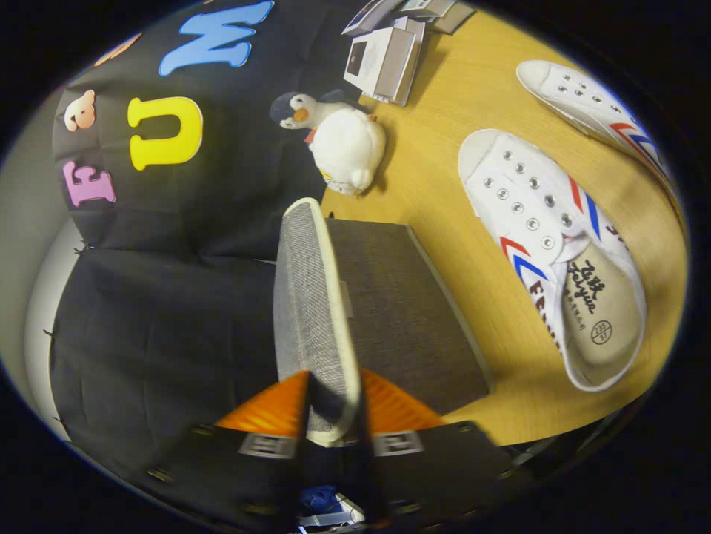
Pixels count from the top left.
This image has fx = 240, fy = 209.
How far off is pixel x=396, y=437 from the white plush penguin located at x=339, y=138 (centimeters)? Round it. 44 cm.
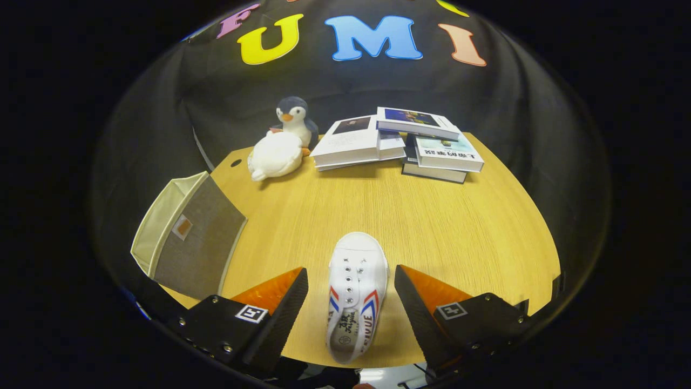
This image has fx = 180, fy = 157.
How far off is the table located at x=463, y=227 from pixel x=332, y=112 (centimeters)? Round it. 70 cm.
